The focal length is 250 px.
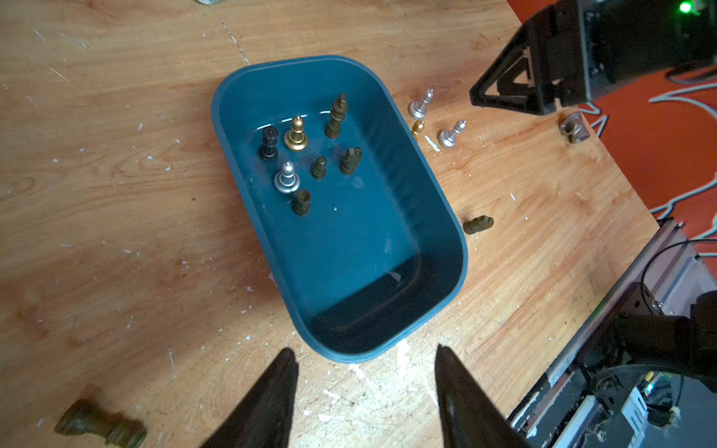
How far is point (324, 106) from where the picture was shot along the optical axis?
29.4cm

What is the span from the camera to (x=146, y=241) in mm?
212

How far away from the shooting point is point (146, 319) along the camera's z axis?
198 millimetres

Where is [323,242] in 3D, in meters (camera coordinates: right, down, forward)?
(-0.039, 0.024, 0.256)

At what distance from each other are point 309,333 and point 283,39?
32.8 cm

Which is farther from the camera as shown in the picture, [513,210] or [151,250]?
[513,210]

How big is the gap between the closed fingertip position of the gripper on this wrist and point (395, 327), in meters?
0.114

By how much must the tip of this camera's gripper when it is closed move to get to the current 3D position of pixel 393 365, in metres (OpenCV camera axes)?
(0.030, 0.086, 0.151)

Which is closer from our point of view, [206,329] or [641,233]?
[206,329]

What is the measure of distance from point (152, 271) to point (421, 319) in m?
0.224

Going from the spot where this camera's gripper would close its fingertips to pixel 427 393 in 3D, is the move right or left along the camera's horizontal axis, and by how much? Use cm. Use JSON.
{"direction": "right", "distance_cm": 6.4}

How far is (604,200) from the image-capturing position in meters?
0.435

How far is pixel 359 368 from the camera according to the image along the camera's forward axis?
0.236m

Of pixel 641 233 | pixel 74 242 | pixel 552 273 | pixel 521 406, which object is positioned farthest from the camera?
pixel 641 233

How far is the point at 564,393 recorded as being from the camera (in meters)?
0.300

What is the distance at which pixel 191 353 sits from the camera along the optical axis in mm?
200

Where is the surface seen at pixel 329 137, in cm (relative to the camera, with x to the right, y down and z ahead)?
(-3.8, -8.6, 29.2)

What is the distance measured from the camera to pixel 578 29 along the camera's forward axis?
177 mm

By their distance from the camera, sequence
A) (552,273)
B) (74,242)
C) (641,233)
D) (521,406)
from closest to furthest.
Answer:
1. (74,242)
2. (521,406)
3. (552,273)
4. (641,233)

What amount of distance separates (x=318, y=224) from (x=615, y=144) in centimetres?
65.2

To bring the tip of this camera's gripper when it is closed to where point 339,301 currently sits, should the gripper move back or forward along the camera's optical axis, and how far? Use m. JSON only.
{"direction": "forward", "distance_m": 0.149}

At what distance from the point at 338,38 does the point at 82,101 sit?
11.28 inches

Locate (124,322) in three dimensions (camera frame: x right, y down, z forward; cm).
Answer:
(-18.4, 7.7, 19.3)

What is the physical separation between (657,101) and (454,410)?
0.695m

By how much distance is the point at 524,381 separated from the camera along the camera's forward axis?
286 mm

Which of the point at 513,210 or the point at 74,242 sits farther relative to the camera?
the point at 513,210

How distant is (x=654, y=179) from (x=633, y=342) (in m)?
0.368
